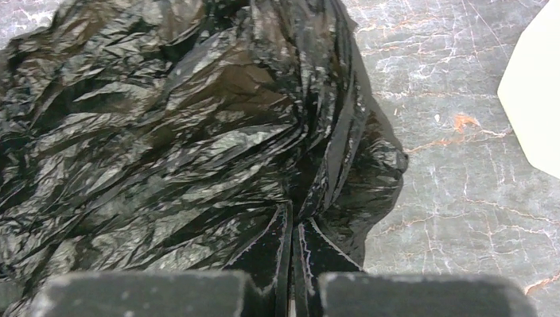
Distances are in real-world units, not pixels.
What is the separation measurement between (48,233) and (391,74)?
0.844 ft

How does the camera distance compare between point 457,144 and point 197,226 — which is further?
point 457,144

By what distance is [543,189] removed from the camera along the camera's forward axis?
25.0 cm

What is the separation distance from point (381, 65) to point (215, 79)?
169 mm

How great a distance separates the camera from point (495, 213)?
24.9cm

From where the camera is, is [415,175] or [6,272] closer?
[6,272]

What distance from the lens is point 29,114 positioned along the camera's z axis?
0.604ft

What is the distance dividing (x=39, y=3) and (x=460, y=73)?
371mm

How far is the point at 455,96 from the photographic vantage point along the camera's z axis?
0.27 m

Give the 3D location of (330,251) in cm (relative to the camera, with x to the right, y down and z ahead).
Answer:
(1.4, 2.5, 9.1)

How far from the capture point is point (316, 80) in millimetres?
146

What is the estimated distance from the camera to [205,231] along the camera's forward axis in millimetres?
161

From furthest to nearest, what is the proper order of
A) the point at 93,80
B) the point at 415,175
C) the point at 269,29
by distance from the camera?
the point at 415,175 → the point at 93,80 → the point at 269,29

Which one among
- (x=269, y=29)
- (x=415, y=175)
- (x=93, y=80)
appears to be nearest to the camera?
(x=269, y=29)

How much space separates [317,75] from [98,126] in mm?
113

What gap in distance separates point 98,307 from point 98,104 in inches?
6.68

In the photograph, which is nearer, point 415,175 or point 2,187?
point 2,187

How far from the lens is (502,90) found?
0.876 feet

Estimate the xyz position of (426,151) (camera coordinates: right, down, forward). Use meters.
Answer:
(0.115, -0.006, 0.264)

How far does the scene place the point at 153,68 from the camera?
0.18 meters

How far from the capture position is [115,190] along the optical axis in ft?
0.57

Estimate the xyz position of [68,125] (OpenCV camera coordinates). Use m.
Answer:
(-0.108, -0.017, 0.181)
